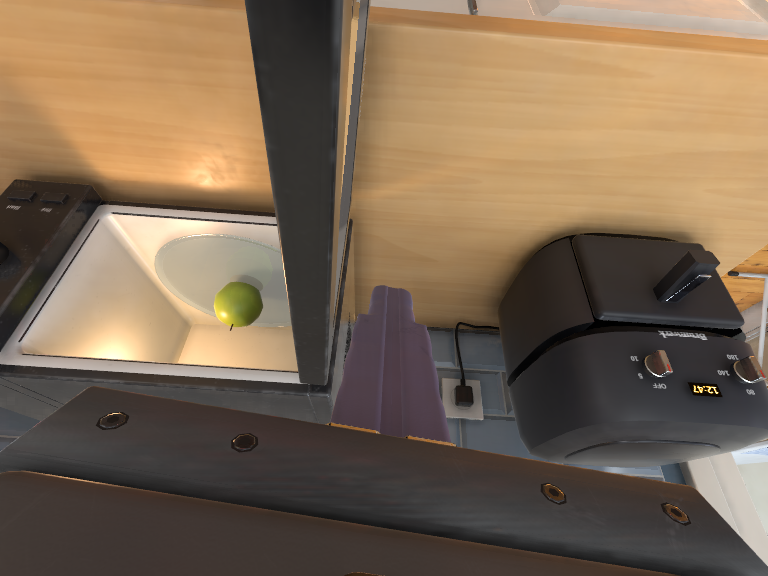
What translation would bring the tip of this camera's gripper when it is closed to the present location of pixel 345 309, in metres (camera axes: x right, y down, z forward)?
(-0.059, 0.021, 0.330)

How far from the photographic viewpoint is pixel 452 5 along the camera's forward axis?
446 millimetres

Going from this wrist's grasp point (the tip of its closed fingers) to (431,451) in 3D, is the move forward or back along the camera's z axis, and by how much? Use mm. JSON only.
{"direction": "back", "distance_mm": 134}

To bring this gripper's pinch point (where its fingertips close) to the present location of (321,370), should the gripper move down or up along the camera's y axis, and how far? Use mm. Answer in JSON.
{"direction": "down", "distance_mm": 68}

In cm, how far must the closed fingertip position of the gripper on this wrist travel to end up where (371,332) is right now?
6.5

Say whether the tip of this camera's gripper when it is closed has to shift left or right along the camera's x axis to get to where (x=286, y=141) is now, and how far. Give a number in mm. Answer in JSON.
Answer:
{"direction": "left", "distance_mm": 41}

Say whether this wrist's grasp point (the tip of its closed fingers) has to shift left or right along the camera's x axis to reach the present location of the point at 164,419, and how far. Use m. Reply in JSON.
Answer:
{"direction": "left", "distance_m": 0.044}

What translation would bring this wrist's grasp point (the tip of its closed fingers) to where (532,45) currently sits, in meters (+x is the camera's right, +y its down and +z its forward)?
(0.146, -0.254, 0.161)

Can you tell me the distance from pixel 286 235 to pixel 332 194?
39 millimetres

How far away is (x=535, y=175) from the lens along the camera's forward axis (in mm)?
500

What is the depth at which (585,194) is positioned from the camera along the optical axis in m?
0.523

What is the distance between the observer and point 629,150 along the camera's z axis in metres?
0.462

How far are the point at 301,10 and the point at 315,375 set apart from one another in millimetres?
309

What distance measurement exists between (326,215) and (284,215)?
0.021m

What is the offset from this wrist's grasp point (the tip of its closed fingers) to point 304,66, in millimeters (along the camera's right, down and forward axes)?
(-29, -83, -88)

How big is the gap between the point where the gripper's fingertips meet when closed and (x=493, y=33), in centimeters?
32.2

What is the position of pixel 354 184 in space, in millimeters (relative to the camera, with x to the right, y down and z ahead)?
(-42, -149, 528)

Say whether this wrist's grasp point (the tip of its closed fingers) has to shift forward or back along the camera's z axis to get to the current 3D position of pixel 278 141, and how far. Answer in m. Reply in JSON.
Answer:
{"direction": "back", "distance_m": 0.064}

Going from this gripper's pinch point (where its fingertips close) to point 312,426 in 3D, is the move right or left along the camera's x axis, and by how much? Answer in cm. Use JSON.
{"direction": "left", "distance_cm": 1.7}

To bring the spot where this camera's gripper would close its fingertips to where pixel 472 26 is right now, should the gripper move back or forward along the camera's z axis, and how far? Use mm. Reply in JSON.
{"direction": "forward", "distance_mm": 157}
